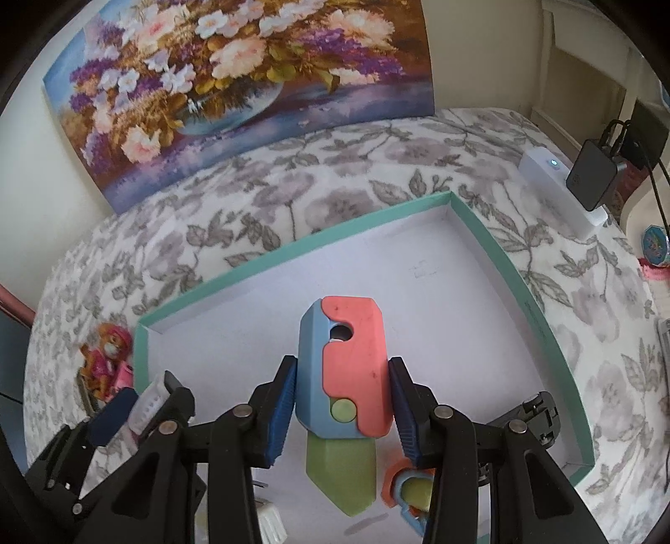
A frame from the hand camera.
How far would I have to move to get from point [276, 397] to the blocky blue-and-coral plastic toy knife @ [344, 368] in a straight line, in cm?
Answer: They're about 3.3 cm apart.
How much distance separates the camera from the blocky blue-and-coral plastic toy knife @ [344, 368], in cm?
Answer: About 10.8 cm.
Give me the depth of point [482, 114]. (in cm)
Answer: That's 28.5 cm.
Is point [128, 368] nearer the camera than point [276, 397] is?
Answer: No
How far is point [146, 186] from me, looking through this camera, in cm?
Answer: The depth is 32.9 cm.
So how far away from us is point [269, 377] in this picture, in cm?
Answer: About 16.9 cm from the camera.
